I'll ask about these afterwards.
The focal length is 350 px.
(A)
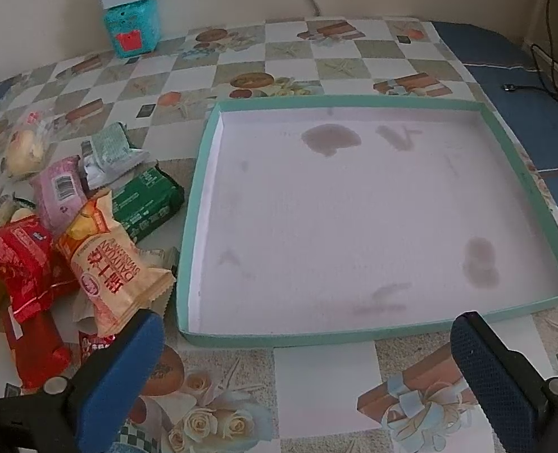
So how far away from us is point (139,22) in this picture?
Approximately 0.435 metres

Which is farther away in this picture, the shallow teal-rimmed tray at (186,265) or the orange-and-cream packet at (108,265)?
The shallow teal-rimmed tray

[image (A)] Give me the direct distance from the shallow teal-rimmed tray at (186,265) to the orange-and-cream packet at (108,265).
Approximately 0.057 metres

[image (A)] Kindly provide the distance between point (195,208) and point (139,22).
Approximately 0.379 metres

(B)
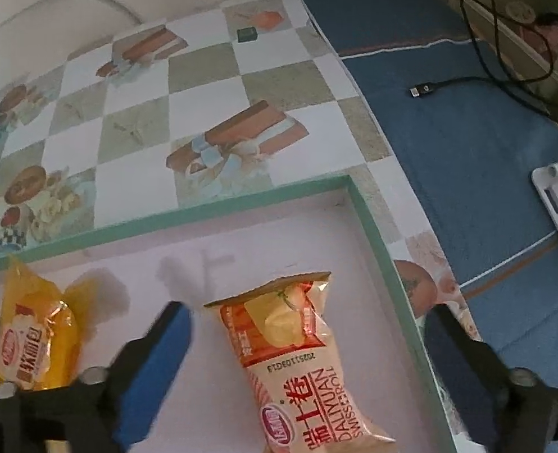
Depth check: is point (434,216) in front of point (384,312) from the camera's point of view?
No

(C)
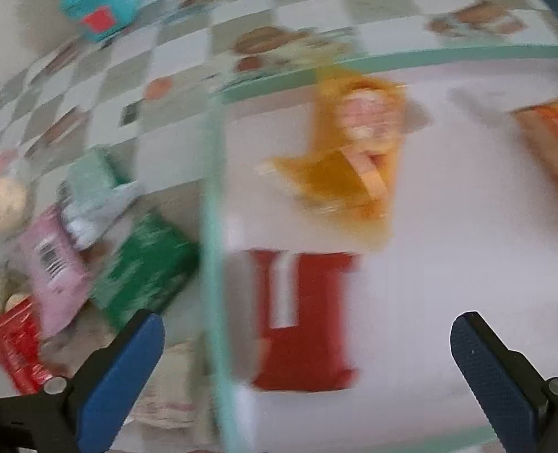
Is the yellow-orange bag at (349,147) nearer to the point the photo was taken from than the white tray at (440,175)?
Yes

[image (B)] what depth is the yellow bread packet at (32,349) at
Approximately 0.144 metres

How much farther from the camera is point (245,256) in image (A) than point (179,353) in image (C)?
0.079 metres

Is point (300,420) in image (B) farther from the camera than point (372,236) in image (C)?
No

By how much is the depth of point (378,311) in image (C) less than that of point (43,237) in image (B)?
0.048 metres

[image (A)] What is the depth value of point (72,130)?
Approximately 0.378 metres

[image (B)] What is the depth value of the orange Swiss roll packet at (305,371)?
Approximately 0.137 metres

